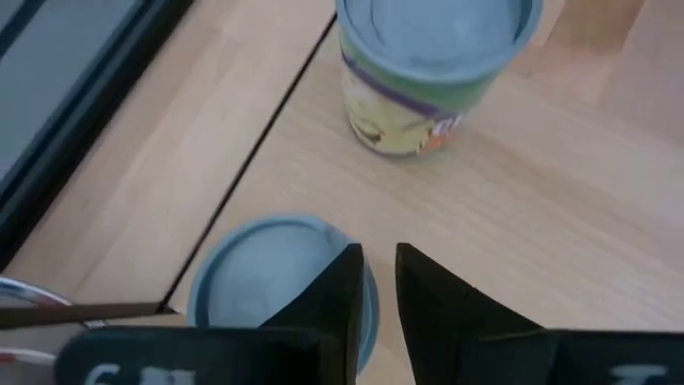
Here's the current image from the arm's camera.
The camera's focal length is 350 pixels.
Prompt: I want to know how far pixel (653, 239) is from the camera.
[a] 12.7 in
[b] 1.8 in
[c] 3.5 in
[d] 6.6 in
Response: d

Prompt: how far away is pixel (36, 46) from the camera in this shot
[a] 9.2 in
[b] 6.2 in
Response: a

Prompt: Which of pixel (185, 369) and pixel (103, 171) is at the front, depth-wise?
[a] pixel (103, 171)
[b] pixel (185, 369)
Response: b

